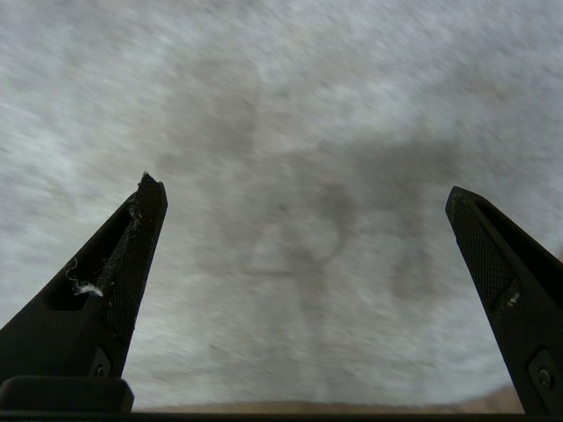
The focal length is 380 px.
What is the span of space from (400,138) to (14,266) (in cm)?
39.6

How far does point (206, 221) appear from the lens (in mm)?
344

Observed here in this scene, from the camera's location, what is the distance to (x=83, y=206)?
1.121 ft

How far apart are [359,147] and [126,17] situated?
191 mm

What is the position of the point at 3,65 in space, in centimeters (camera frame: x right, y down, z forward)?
(-20.8, -10.9, 28.1)

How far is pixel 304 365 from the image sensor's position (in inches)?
17.19

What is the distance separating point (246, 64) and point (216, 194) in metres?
0.11

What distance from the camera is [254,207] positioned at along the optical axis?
13.14 inches

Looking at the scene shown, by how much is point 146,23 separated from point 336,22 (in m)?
0.13

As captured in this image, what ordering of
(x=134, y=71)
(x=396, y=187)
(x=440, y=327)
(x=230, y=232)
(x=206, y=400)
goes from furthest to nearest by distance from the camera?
(x=206, y=400), (x=440, y=327), (x=230, y=232), (x=396, y=187), (x=134, y=71)

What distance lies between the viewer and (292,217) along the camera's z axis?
0.34 metres

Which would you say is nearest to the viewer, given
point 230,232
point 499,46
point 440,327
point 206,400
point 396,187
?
point 499,46

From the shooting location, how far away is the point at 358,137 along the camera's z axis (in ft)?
0.97

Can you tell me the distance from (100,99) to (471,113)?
0.912ft

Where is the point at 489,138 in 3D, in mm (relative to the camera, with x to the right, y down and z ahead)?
(156, -54, 288)

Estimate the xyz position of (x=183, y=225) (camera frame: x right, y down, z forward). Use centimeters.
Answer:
(-9.0, 1.4, 34.8)

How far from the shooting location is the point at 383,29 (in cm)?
25.7

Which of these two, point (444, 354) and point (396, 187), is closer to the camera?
point (396, 187)

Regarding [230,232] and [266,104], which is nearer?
[266,104]

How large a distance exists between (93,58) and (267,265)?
8.79 inches

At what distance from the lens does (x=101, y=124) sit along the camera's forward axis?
301 mm

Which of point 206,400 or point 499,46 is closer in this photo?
point 499,46

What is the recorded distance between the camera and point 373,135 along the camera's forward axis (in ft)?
0.96
